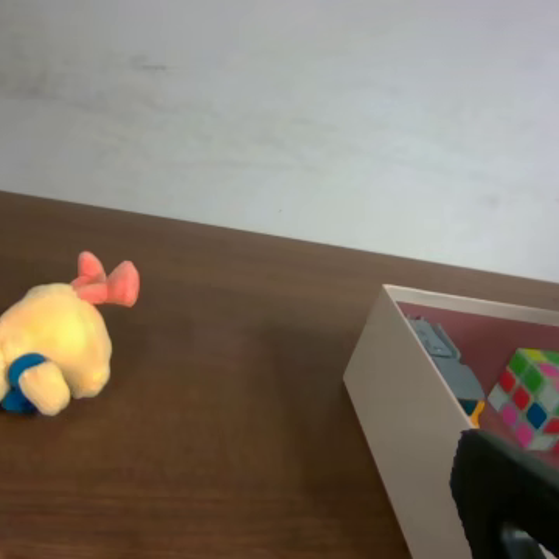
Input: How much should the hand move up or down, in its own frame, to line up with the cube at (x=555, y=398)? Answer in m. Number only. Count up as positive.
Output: -0.162
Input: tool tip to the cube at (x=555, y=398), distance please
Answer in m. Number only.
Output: 0.363
